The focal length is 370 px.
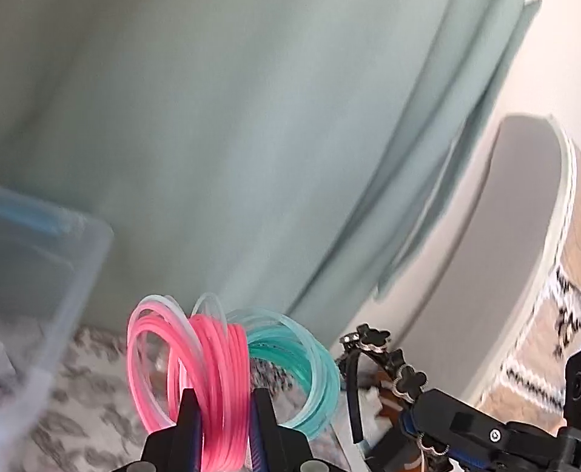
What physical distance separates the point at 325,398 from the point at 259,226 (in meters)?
0.271

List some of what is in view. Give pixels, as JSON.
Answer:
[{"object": "pink-and-teal ring coil", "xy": [223, 372]}]

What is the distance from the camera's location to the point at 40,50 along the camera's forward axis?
25.6cm

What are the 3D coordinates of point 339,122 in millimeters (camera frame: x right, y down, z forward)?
(53, -116, 366)

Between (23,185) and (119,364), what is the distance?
0.241 metres

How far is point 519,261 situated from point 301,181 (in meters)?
0.282

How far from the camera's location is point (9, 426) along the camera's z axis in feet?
0.379

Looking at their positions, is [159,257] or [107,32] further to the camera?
[159,257]

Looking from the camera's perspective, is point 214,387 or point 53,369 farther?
point 53,369

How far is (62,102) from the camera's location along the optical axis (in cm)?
28.8

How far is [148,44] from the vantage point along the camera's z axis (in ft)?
0.951

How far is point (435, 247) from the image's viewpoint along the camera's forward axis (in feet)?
1.737

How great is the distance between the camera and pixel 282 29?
312mm

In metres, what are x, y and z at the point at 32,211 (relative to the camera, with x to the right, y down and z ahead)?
(-0.268, -0.037, 0.323)

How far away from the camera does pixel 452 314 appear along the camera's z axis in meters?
0.471

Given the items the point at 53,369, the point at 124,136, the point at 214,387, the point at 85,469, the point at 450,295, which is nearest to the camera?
the point at 214,387

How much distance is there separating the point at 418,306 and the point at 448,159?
0.851ft

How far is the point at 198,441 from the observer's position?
0.086 meters
